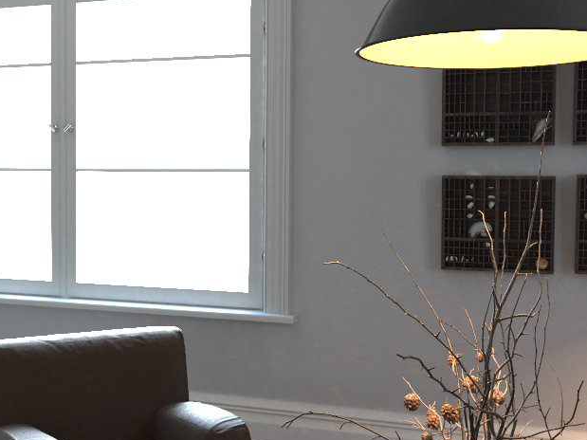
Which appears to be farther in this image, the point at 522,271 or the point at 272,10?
the point at 272,10

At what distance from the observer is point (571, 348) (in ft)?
12.0

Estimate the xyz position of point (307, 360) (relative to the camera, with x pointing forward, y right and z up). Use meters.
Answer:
(4.00, 0.07, -0.67)

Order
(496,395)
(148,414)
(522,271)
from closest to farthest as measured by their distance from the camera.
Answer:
(496,395), (148,414), (522,271)

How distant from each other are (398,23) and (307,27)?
254cm

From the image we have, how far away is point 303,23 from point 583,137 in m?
1.34

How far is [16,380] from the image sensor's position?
3092 millimetres

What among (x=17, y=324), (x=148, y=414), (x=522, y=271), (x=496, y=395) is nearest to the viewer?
(x=496, y=395)

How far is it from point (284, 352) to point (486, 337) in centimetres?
94

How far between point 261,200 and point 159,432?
1.26 m

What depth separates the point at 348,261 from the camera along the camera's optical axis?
3.92 meters

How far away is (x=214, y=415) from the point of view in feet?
10.1

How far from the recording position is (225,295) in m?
4.15

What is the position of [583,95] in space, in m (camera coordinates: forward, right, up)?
(3.57, 1.21, 0.52)

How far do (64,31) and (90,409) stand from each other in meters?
2.10

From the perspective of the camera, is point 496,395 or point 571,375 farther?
point 571,375

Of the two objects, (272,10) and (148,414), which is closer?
(148,414)

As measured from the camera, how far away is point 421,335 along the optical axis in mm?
3836

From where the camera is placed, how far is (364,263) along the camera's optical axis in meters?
3.90

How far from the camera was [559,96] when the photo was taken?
3616 mm

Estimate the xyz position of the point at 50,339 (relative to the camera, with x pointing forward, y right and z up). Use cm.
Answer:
(322, -94, -46)

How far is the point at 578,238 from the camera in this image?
356 centimetres

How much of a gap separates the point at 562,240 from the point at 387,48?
2182mm
